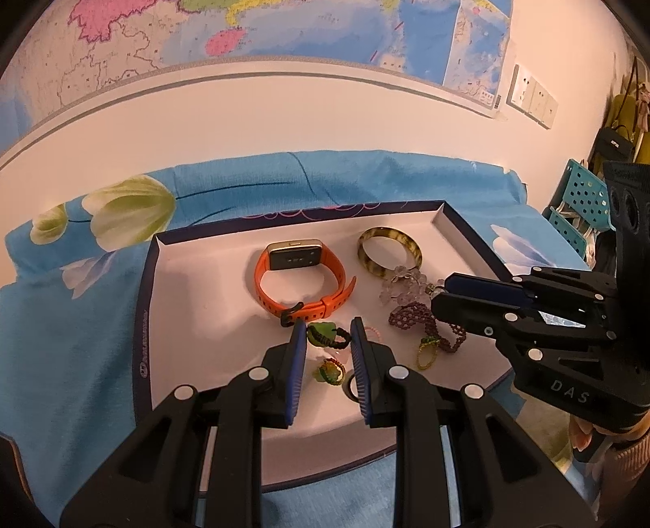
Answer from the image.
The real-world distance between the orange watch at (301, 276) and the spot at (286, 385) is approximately 124 mm.
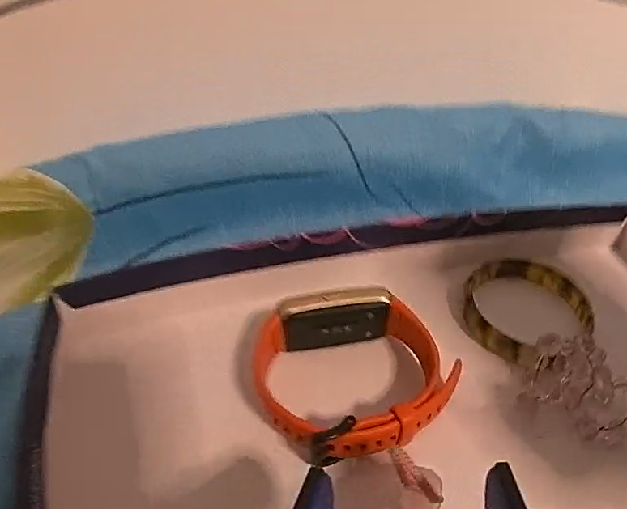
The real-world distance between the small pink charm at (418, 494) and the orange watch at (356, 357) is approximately 62 mm.
